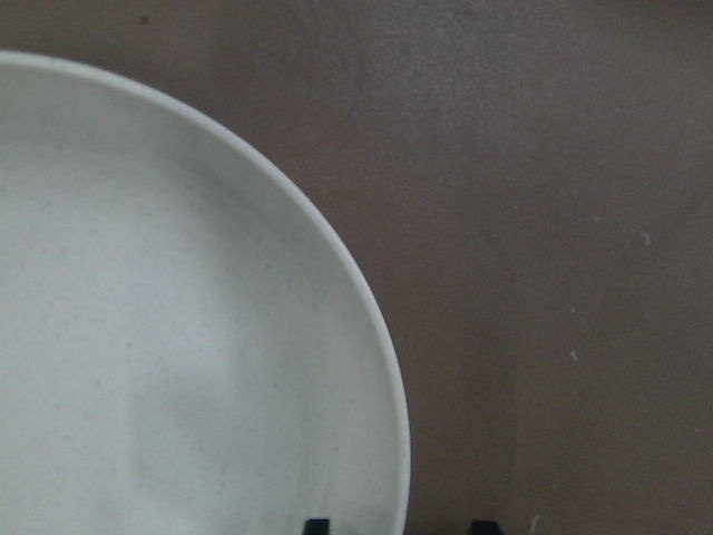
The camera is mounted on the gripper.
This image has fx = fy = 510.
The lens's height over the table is 159 mm.
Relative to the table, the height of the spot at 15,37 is 0 mm.
